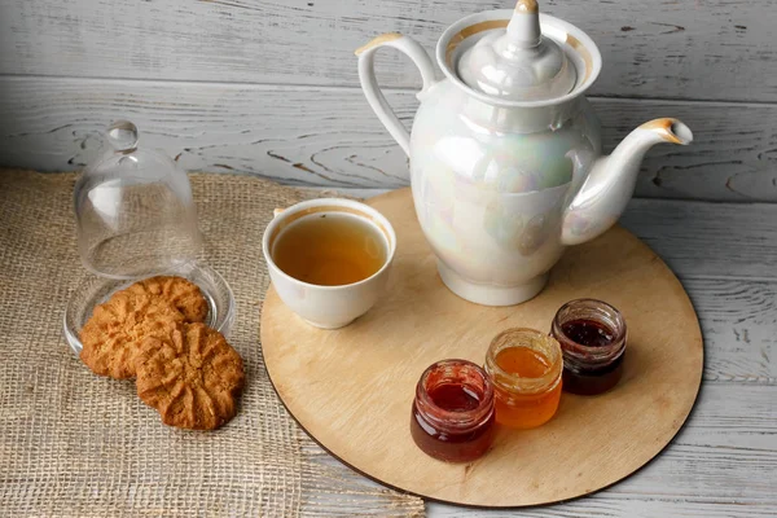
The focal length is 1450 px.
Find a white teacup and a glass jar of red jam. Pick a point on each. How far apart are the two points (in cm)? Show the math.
White teacup: pixel (328, 297), depth ≈ 92.0 cm
Glass jar of red jam: pixel (453, 412), depth ≈ 87.0 cm
Offset in the image plane ≈ 10.3 cm
Depth offset = 92.0 - 87.0 = 5.0 cm
Distance = sqrt(offset in the image plane^2 + depth offset^2) = sqrt(10.3^2 + 5.0^2) = 11.4 cm
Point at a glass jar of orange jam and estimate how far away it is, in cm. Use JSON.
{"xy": [525, 377], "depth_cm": 90.3}
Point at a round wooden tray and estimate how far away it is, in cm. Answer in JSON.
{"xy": [448, 325], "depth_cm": 97.0}
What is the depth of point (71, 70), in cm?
105.0
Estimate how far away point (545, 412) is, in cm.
90.4
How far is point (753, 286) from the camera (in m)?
1.015
